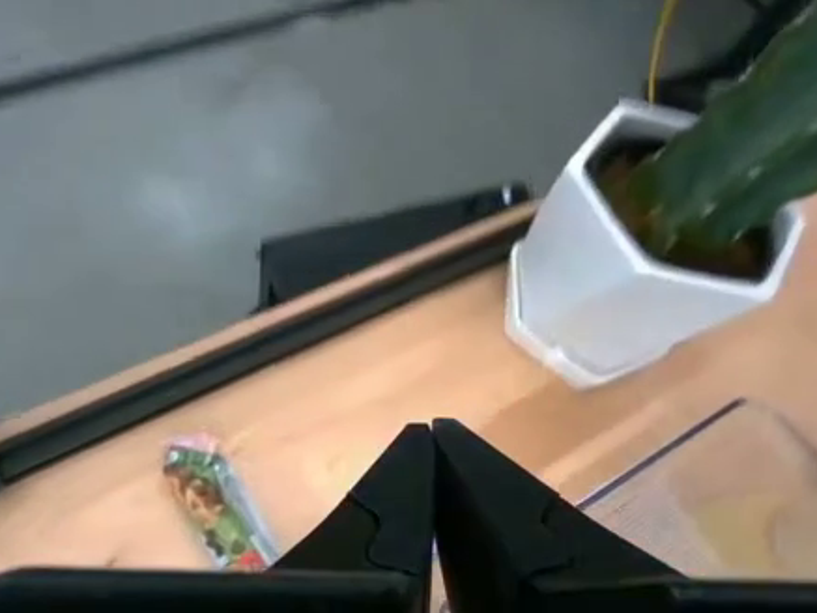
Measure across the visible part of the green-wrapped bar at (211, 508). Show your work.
Real span ≈ 3.6 cm
Endpoints: (190, 522), (244, 489)
Span in the image = √((244 - 190)² + (522 - 489)²) = 63 px
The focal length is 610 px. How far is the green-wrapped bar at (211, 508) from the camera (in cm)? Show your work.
Distance from the camera = focal length × real span / span in the image = 610 × 3.6 / 63 = 34.9 cm
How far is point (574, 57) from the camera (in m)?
2.037
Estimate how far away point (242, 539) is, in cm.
34.0
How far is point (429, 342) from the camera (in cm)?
43.4
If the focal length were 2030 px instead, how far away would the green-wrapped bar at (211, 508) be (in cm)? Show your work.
Distance from the camera = focal length × real span / span in the image = 2030 × 3.6 / 63 = 116.0 cm
